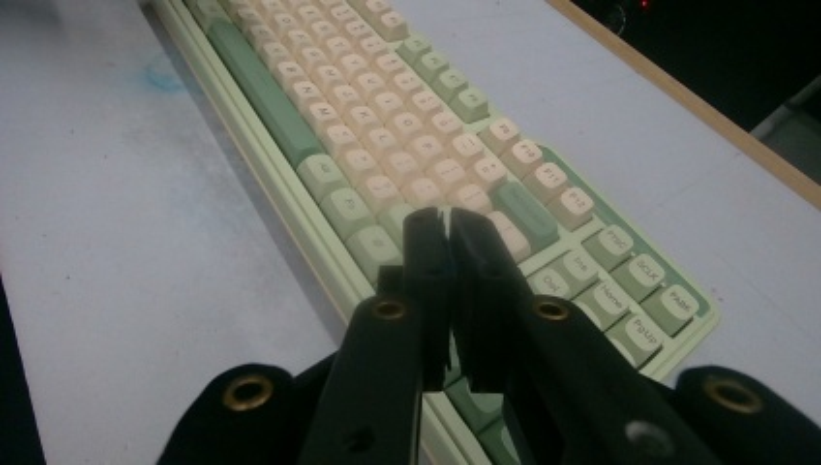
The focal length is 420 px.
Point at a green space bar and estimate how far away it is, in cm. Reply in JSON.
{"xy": [291, 132], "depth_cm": 20.6}
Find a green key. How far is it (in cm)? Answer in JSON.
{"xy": [512, 198], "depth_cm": 20.6}
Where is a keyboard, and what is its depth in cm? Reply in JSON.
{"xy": [374, 140], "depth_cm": 21.5}
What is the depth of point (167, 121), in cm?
22.8
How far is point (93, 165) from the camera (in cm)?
20.0
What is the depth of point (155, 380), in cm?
15.2
